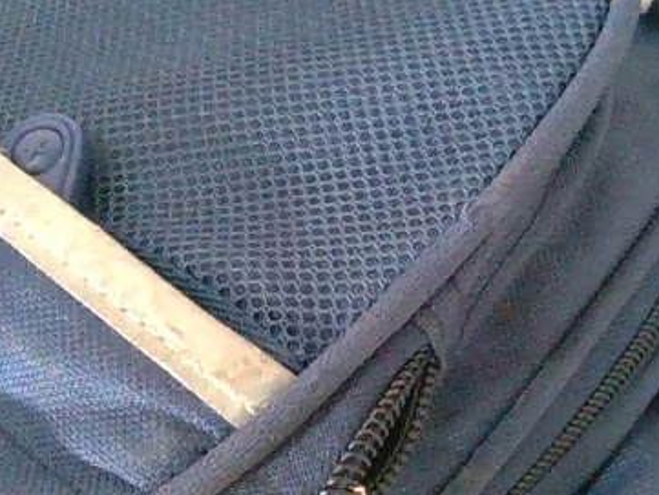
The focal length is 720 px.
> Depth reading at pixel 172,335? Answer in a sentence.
The depth is 10.1 cm.
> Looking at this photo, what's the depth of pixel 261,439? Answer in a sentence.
Its depth is about 9.1 cm.
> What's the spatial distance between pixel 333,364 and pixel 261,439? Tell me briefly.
Best guess: 1.4 cm.
